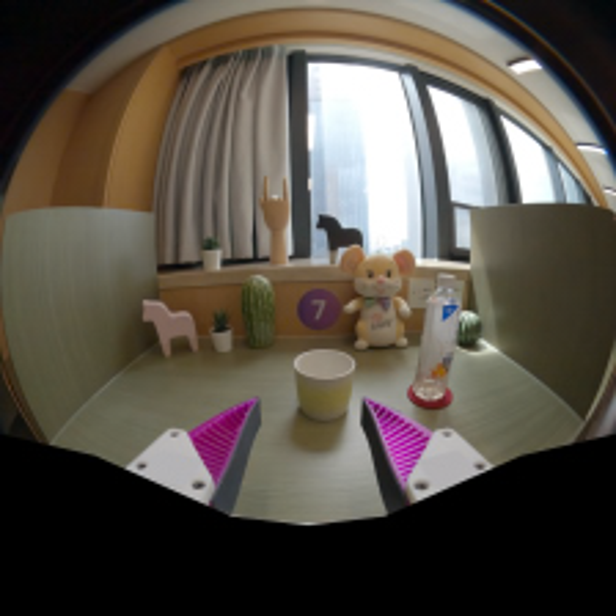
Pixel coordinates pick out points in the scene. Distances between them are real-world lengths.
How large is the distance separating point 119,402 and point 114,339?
0.178 m

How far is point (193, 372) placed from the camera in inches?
19.32

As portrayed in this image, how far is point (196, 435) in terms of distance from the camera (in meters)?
0.094

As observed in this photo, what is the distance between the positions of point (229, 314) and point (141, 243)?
0.348 metres

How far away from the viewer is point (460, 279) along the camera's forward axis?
63.9 centimetres

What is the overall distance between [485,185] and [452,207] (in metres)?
0.449

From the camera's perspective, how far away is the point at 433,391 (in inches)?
13.89

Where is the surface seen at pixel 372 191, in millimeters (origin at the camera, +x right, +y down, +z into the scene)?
(346, -628, 1166)

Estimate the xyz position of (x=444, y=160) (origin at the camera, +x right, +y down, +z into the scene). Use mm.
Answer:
(763, -825, 1000)

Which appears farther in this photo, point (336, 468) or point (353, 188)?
point (353, 188)

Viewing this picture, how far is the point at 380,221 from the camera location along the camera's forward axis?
121.1cm

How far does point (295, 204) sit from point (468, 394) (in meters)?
1.021

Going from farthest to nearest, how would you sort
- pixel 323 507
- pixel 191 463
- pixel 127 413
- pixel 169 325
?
pixel 169 325
pixel 127 413
pixel 323 507
pixel 191 463

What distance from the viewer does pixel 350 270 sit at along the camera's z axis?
0.598m

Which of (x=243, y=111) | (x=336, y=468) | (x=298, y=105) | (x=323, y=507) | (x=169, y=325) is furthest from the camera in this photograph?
(x=298, y=105)

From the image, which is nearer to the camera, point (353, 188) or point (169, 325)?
point (169, 325)

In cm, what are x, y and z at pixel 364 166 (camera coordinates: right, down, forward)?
(30.3, -76.7, 112.5)

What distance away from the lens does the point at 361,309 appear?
60.2cm

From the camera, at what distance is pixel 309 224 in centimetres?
108.7

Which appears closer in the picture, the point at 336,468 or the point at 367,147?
the point at 336,468

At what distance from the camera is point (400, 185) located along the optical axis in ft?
3.829

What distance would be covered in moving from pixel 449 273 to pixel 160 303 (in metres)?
0.823

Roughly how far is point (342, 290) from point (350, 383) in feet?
1.173
